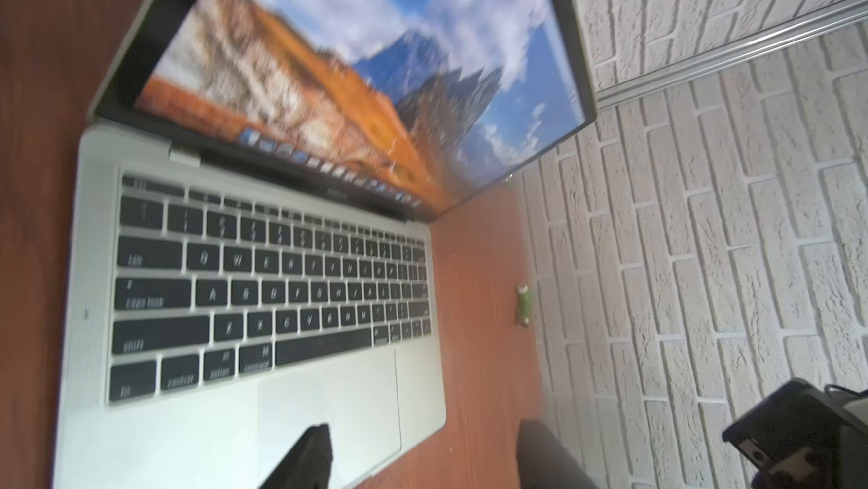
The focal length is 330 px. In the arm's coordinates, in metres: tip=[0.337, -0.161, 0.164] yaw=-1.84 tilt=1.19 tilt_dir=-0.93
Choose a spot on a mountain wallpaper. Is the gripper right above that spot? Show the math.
Mountain wallpaper: at (324, 52)
Spot straight below the gripper: (185, 409)
Error right in the image: about -0.014 m (measured parallel to the ground, though from here the point appears right of the landing spot)
Error up in the image: about 0.154 m
Image right, in the arm's axes = (cos(yaw), sin(yaw)) = (cos(-1.84), sin(-1.84)) = (-0.266, -0.964)
Image up, in the arm's axes = (-sin(yaw), cos(yaw)) = (0.964, -0.266)
Move = error right * image right + error up * image up = -0.014 * (-0.266, -0.964) + 0.154 * (0.964, -0.266) = (0.152, -0.027) m
Target = tip + move = (0.337, -0.161) + (0.152, -0.027) = (0.489, -0.188) m
Length of the move = sqrt(0.152^2 + (-0.027)^2) = 0.154 m
Lined up (within 0.02 m)? 0.154 >= 0.02, so no
